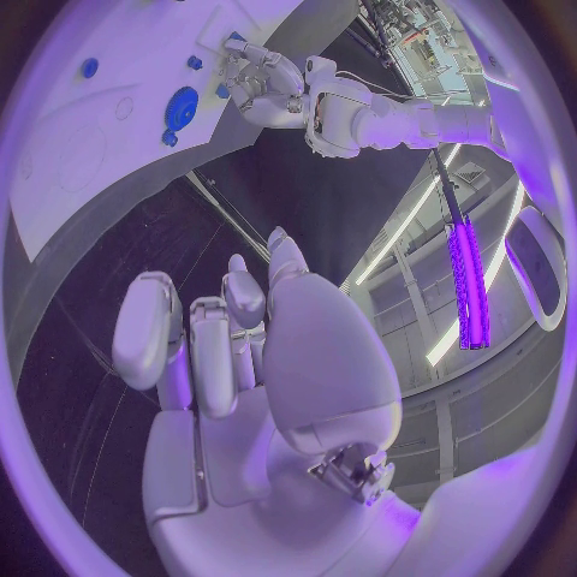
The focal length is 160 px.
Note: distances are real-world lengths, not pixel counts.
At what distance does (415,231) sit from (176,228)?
3.747m

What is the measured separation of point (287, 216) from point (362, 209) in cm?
63.9

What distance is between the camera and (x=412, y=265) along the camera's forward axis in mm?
2516

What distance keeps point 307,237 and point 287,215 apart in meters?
0.213

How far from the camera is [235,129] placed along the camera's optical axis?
39.2cm

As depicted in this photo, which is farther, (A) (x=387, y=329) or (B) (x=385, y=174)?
(A) (x=387, y=329)

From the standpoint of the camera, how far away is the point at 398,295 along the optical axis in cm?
244.6

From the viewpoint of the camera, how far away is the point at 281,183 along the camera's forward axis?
1.056 m

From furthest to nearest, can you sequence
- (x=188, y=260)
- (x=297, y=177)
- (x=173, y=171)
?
(x=297, y=177) > (x=188, y=260) > (x=173, y=171)

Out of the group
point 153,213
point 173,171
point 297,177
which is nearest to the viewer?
point 173,171

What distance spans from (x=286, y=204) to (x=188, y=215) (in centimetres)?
68.4

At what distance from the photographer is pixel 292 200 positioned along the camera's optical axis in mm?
1118

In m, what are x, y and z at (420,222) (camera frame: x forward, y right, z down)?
(2.482, 2.760, -1.052)

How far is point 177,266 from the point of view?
27.46 inches

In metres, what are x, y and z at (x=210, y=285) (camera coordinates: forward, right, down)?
(0.815, -0.384, -0.011)

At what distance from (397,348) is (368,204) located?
1.929 m

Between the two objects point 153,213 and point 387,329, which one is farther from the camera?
point 387,329

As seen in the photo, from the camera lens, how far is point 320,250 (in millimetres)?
1332

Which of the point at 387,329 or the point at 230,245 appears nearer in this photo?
the point at 230,245

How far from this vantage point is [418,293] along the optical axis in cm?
194.6

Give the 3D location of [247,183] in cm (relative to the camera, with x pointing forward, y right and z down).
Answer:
(102.1, -25.0, -58.2)

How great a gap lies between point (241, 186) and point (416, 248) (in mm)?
3264

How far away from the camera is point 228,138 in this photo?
40.5 centimetres
